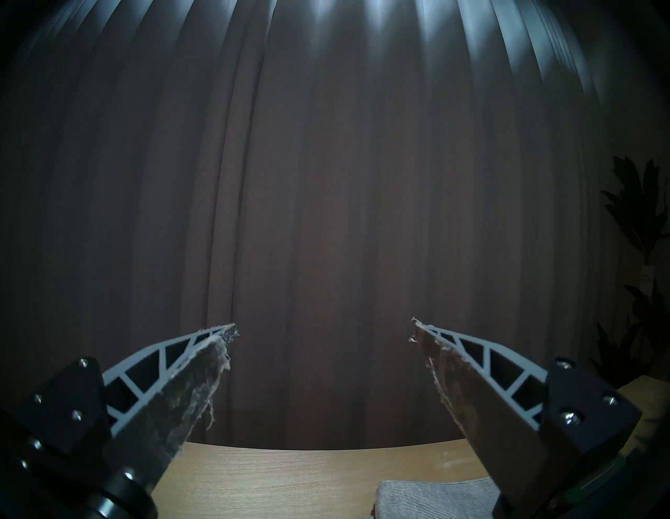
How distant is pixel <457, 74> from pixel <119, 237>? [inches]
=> 53.6in.
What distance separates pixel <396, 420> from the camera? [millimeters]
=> 848mm.
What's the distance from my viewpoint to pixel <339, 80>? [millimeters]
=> 845mm.
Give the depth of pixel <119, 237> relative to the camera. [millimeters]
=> 738mm.
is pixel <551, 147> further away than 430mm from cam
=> Yes.
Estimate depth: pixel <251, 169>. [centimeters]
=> 80.6cm.
